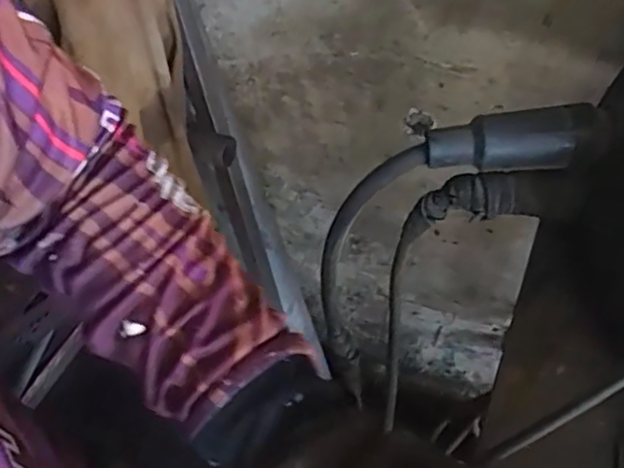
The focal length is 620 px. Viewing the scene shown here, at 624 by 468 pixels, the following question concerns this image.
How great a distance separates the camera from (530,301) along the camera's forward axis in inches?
16.81

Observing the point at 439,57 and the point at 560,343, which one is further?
the point at 439,57

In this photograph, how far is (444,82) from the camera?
2.079ft

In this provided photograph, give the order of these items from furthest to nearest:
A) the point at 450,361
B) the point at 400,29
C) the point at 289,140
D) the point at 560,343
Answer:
the point at 450,361 → the point at 289,140 → the point at 400,29 → the point at 560,343

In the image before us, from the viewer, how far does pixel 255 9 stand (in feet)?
2.183

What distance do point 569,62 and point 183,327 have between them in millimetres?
444

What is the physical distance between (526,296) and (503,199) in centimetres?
7.1

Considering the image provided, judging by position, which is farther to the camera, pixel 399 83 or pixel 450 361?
pixel 450 361

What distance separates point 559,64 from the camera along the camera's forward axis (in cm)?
57.2

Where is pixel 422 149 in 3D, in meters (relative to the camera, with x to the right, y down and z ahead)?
(0.067, -0.051, 0.377)

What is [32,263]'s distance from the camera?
334 millimetres

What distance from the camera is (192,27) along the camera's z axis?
2.002 ft

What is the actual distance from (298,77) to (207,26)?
12.2 cm

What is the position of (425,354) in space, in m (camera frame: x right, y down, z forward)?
(0.187, 0.198, 1.029)

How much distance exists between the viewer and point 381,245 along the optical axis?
2.885 ft

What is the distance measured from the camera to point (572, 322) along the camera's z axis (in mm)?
398

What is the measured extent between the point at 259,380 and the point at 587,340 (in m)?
0.212

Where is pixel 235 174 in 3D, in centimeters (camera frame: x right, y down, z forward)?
(-8.7, -6.8, 70.8)

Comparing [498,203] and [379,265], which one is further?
[379,265]

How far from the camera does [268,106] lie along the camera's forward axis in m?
0.778

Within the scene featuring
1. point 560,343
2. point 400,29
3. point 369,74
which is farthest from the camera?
point 369,74

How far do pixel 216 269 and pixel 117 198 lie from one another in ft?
0.200

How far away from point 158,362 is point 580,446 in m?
0.239
